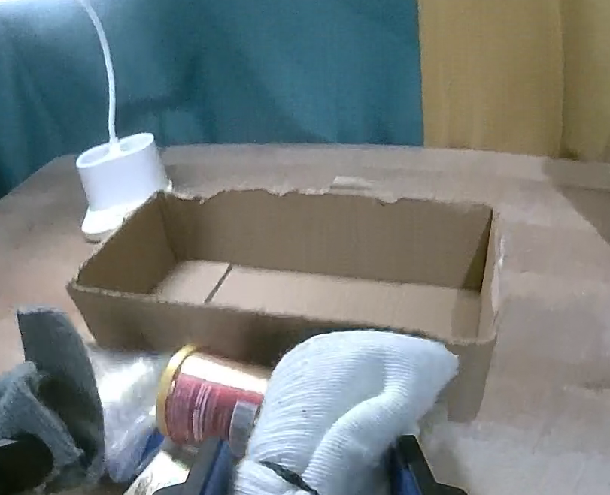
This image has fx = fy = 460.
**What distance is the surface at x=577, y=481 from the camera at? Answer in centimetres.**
18.1 centimetres or so.

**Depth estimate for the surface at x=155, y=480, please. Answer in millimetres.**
190 millimetres or so.

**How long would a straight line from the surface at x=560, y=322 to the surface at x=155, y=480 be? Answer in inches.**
It's about 10.5 inches.

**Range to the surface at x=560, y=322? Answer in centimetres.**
The camera is 27.4 centimetres from the surface at x=560, y=322.

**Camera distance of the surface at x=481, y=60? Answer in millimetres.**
Looks like 435 millimetres.

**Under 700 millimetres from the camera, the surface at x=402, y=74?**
Yep.

